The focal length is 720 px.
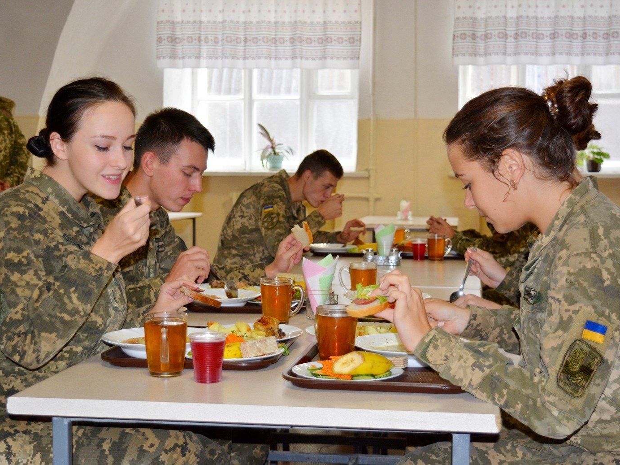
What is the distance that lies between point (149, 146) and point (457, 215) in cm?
464

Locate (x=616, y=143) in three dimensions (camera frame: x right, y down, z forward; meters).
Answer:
(2.86, -0.83, 6.80)

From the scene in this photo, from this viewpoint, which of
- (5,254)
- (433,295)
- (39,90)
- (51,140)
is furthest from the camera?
(39,90)

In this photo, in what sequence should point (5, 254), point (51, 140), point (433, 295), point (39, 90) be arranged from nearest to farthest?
point (5, 254) < point (51, 140) < point (433, 295) < point (39, 90)

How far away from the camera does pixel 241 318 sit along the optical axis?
202 cm

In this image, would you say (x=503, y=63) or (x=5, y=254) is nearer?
(x=5, y=254)

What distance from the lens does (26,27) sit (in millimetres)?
6369

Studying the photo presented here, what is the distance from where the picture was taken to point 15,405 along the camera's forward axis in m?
1.24

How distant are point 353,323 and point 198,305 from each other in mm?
774

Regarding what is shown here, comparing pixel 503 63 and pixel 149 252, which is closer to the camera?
pixel 149 252

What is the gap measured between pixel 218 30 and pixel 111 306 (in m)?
5.69

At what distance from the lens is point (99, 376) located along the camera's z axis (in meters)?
1.38

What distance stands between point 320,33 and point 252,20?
671 millimetres

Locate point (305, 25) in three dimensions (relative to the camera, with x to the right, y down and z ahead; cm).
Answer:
(-4, -195, 682)

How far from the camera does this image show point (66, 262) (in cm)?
159

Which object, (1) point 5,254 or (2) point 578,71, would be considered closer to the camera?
(1) point 5,254

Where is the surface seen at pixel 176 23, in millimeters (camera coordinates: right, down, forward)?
(-1295, -2028, 7003)

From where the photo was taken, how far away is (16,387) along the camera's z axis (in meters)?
1.54

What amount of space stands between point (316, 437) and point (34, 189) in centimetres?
137

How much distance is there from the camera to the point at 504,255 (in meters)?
3.63

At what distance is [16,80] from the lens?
6.41 m

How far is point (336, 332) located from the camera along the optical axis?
4.95 feet

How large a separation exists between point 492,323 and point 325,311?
1.54 ft
